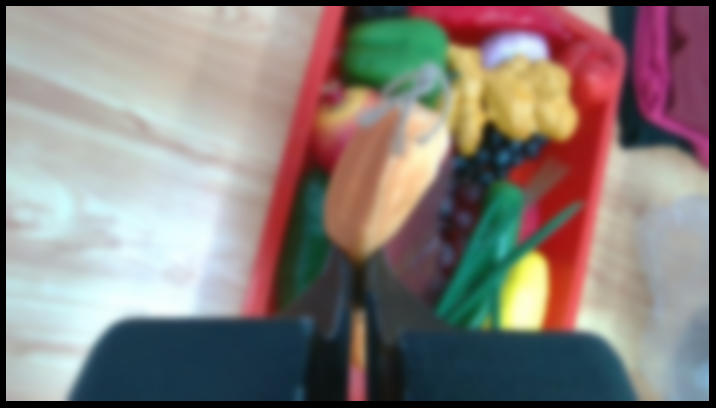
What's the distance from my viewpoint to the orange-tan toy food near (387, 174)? About 11.2cm from the camera.
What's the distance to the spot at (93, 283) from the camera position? 26.7cm.
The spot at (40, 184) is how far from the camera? 25.6cm.
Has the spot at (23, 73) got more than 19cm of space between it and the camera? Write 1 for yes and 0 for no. 1
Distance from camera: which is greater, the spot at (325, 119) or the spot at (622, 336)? I'd go with the spot at (622, 336).
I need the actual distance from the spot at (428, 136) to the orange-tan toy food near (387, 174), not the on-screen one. It's about 1.8cm.
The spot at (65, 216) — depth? Close to 26.1cm.
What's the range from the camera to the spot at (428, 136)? Around 11.5cm.
